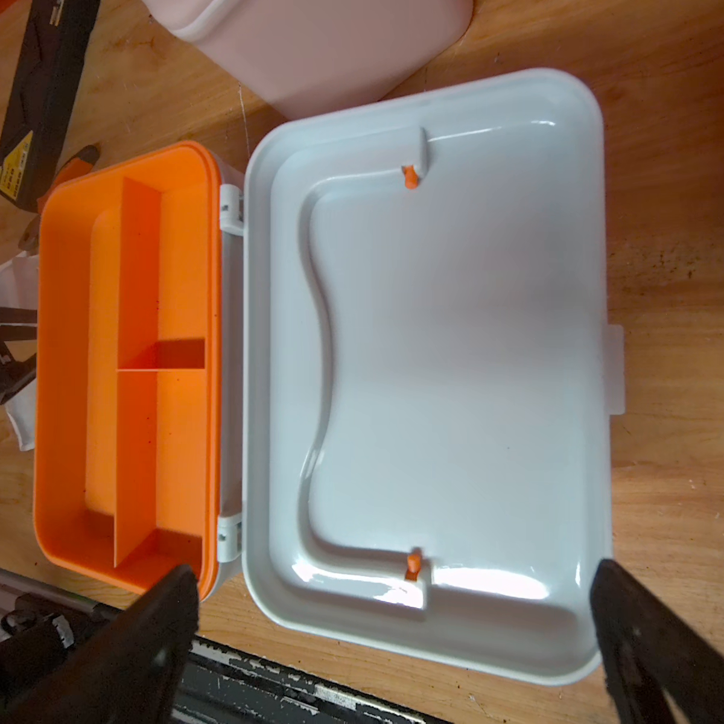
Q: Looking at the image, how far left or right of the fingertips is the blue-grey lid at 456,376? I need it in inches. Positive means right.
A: 1.0
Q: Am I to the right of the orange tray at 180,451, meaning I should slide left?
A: Yes
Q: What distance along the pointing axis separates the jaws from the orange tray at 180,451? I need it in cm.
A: 12.5
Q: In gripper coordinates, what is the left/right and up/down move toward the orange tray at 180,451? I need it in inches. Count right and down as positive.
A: -5.0, 2.6
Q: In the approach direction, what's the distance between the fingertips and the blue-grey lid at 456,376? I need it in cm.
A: 10.1
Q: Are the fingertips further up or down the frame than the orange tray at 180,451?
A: Down
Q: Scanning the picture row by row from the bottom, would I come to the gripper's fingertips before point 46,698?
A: No
